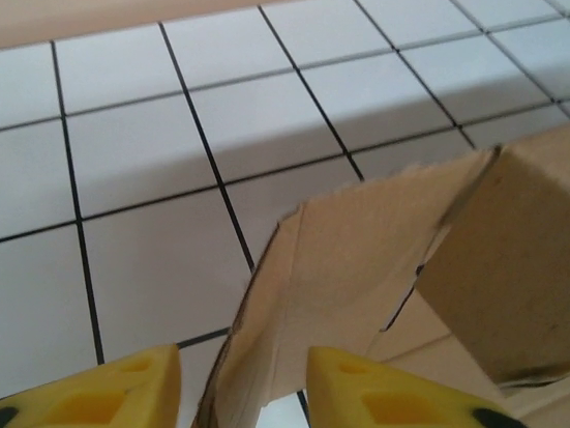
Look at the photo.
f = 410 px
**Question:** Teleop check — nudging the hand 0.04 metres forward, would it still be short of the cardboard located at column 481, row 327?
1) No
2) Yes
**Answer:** 1)

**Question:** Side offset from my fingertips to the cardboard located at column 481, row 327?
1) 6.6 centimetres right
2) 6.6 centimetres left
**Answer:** 1)

